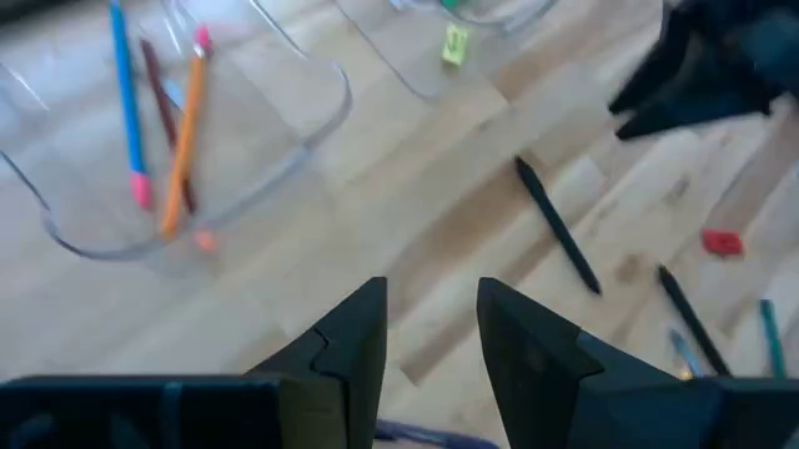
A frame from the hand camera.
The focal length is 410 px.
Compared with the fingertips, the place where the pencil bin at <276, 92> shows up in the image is higher.
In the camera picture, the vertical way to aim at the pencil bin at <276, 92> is up.
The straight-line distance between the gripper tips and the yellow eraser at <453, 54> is 14.0 inches.
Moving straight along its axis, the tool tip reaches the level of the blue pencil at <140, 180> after 7.4 inches.
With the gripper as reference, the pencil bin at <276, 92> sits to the left.
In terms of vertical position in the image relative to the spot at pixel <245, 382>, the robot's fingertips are further up.
